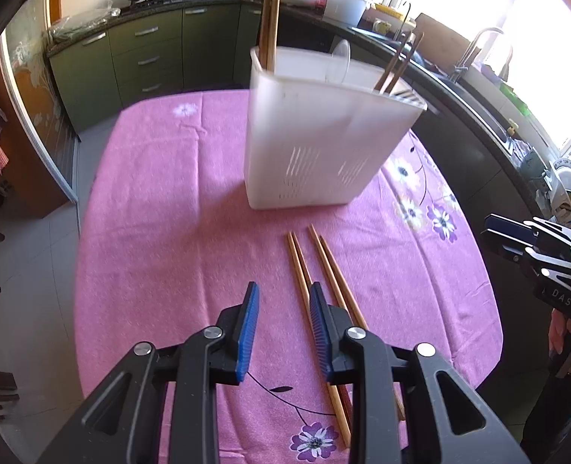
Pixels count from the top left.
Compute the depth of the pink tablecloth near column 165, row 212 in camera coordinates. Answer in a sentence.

The depth at the pink tablecloth near column 165, row 212 is 9.0in.

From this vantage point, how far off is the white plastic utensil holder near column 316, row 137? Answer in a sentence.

From the viewpoint of this photo, the white plastic utensil holder near column 316, row 137 is 6.5in away.

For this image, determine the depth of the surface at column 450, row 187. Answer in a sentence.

The surface at column 450, row 187 appears at a camera distance of 25.0in.

